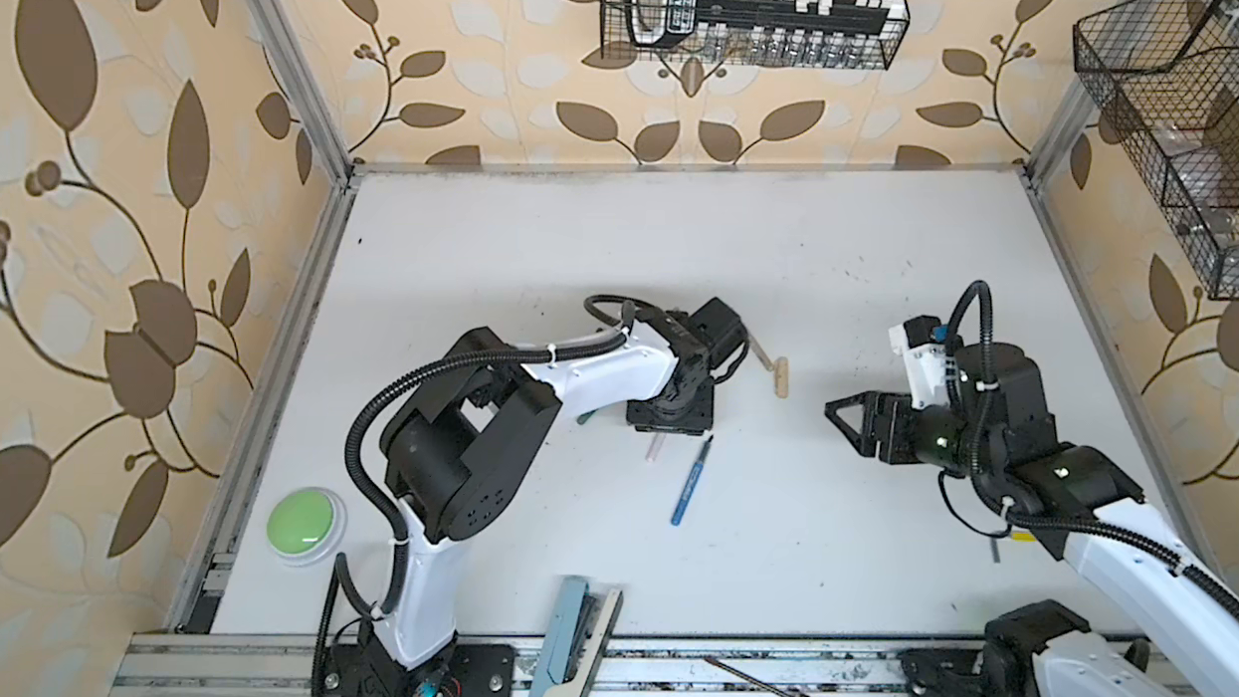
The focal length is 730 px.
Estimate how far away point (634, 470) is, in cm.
90.1
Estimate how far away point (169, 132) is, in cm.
84.0
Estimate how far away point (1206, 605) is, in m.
0.478
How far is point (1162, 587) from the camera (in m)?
0.494
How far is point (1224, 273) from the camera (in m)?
0.664
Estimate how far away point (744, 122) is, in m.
1.199
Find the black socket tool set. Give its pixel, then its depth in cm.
(770, 19), 85.8 cm
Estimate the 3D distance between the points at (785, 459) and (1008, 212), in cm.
57.5
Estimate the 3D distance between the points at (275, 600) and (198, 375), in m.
0.282
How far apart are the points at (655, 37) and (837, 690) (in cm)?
74.5
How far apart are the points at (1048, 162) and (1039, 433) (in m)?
0.741
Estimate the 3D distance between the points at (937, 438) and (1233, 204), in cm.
50.6
